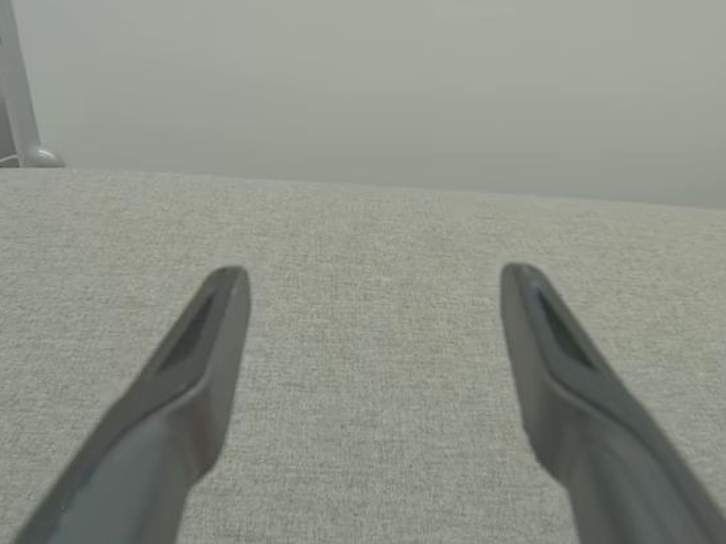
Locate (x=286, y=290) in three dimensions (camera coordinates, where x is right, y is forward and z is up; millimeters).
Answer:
(-39, 325, -9)

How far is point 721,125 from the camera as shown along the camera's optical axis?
2.117 ft

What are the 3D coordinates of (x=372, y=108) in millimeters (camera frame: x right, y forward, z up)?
(10, 644, 168)

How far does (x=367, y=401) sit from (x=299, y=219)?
150 mm

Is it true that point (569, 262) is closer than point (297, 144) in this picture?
Yes

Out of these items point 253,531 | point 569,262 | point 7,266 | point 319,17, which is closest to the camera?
point 253,531

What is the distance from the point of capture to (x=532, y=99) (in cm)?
63.3

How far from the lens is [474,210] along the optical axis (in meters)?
0.425

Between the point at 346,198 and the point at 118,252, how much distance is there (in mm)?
150

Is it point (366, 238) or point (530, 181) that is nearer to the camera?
point (366, 238)

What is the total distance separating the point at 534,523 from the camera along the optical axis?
0.766 feet

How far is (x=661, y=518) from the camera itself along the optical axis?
0.216 ft

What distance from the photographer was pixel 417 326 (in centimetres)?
31.1

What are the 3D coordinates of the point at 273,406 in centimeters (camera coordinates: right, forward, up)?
(-3.7, 26.5, -5.5)

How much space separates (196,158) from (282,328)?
1.426 feet

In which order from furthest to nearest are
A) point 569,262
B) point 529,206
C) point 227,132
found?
point 227,132 → point 529,206 → point 569,262

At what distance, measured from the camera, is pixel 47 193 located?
400 millimetres

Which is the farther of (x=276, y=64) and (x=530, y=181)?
(x=530, y=181)

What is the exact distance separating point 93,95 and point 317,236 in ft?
1.338

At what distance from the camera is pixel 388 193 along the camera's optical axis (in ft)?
1.434

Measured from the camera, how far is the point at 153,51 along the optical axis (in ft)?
2.011

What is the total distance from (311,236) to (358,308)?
0.072 metres

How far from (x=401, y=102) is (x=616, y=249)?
1.039ft
